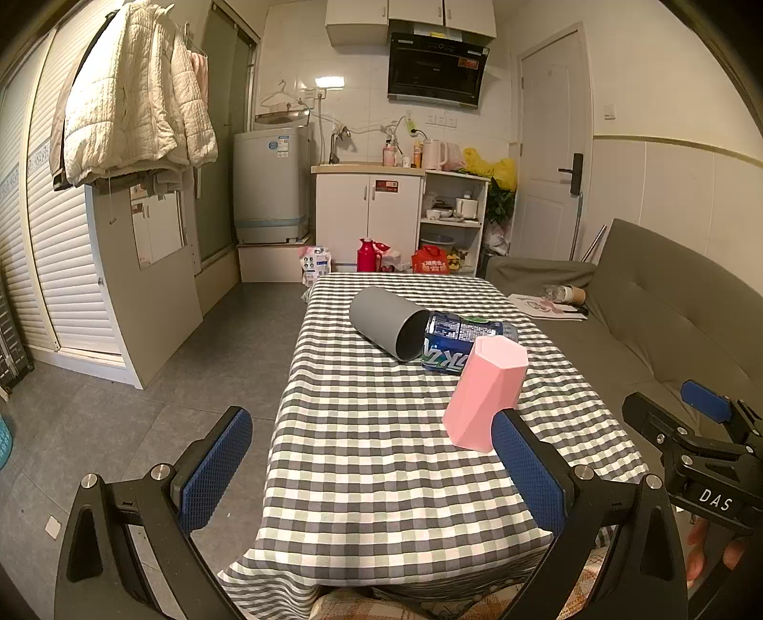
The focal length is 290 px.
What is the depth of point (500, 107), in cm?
175.3
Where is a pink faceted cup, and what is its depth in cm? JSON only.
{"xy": [484, 394], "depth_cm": 22.0}
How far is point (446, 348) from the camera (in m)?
0.320
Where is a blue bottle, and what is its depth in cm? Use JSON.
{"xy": [465, 339], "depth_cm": 31.6}
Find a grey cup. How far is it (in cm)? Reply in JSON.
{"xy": [389, 324], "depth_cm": 34.5}
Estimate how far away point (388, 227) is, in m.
1.918
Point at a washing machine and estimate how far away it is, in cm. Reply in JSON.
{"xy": [272, 186], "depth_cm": 167.3}
